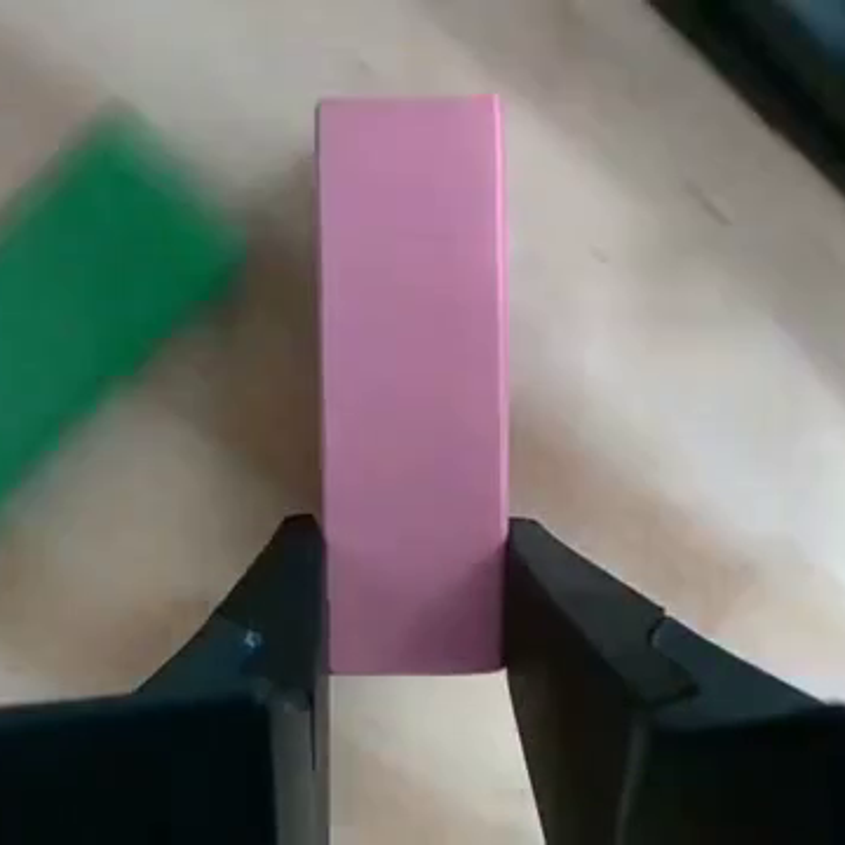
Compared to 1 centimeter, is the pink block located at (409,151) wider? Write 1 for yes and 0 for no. 1
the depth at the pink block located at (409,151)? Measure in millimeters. 101 millimeters
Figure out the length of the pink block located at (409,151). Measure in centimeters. 7.5 centimeters
